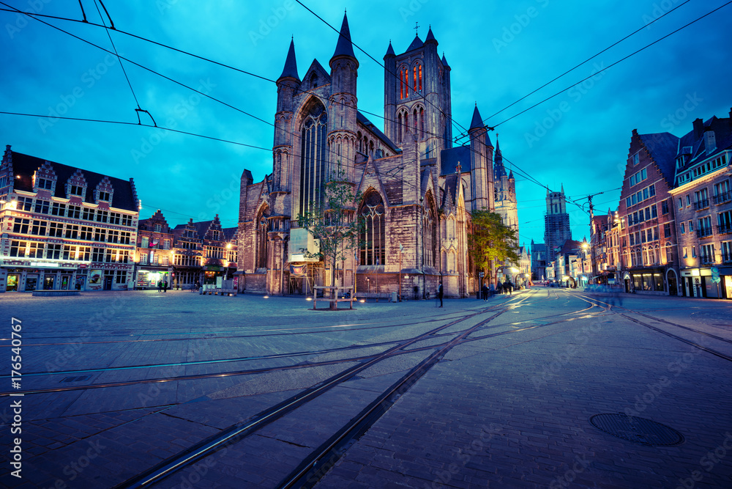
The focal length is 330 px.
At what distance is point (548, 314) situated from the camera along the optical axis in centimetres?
1347

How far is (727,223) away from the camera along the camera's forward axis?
2509 cm

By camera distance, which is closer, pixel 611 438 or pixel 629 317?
pixel 611 438

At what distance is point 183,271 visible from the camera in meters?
51.1

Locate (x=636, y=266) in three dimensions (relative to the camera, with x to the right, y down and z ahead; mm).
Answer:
(29924, 2430, 36344)

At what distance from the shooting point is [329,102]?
102 feet

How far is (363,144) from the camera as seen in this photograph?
113ft

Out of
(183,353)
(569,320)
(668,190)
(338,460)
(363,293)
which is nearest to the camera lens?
(338,460)

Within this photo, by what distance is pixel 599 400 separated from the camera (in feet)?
12.4

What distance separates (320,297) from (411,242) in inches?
354

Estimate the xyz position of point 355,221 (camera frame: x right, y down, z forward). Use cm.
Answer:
(-91, -201, 2822)

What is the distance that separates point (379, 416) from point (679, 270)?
1546 inches

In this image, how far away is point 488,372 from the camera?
16.4 feet

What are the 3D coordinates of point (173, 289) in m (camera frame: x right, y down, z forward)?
(-28.41, 6.60, 48.56)

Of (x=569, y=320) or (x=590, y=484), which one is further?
(x=569, y=320)

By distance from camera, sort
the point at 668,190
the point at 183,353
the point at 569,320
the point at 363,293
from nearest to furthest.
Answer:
1. the point at 183,353
2. the point at 569,320
3. the point at 363,293
4. the point at 668,190

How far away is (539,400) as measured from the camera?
12.4 ft

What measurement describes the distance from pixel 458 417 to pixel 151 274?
53.7 m

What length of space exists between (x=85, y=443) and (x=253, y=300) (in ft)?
72.7

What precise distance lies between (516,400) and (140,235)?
5435 cm

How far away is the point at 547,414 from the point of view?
3.38 m

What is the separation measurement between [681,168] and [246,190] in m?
42.6

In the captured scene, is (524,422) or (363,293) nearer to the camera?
(524,422)
